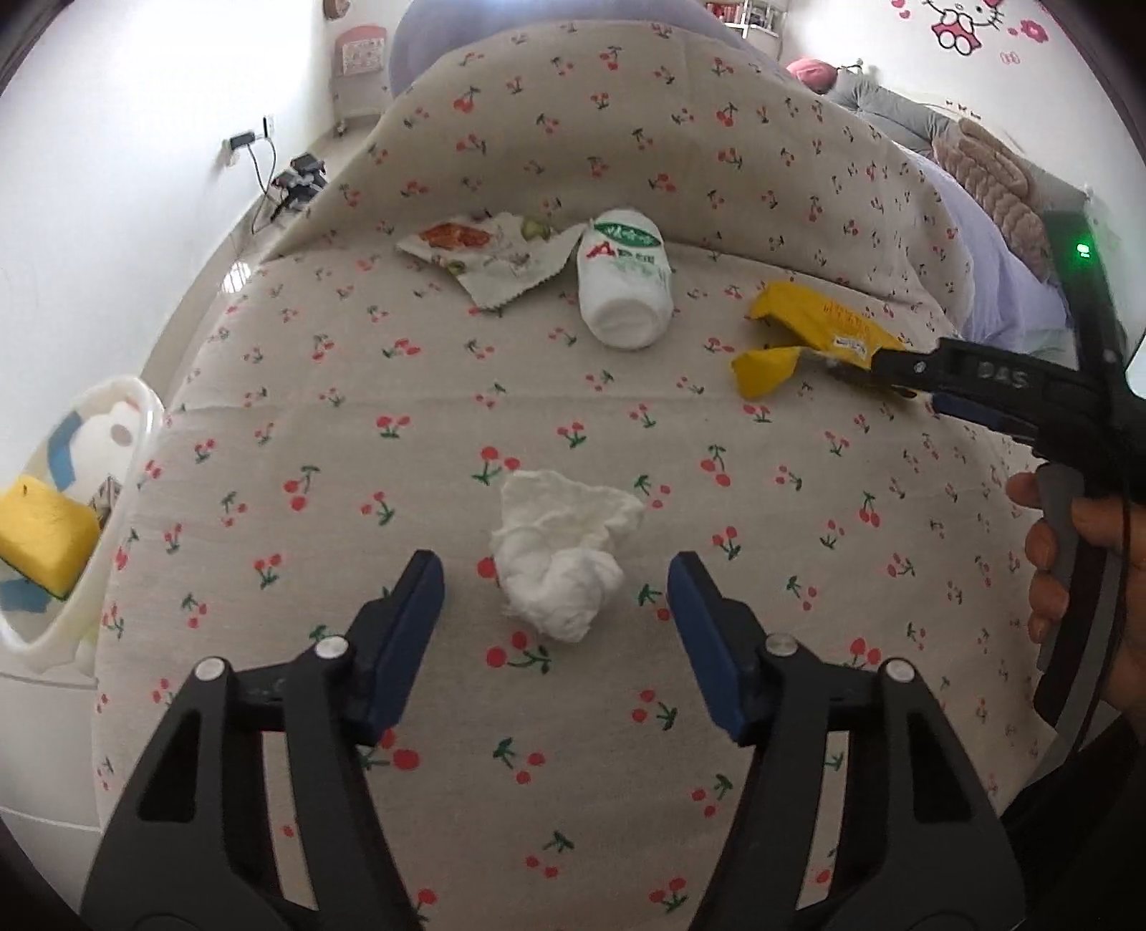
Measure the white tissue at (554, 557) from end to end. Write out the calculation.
Actual size: about 4.1 cm
Edge pixels: (535, 626), (577, 482)
Size in pixels = sqrt((577 - 535)^2 + (626 - 482)^2) = 150 px
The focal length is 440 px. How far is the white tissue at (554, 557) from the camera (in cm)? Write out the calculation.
Depth = focal length * actual size / size in pixels = 440 * 4.1 / 150 = 12.0 cm
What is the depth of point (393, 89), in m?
0.23
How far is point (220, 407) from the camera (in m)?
0.15
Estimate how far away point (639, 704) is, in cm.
10.6
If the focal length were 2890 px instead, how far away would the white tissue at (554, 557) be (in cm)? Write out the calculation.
Depth = focal length * actual size / size in pixels = 2890 * 4.1 / 150 = 79.0 cm
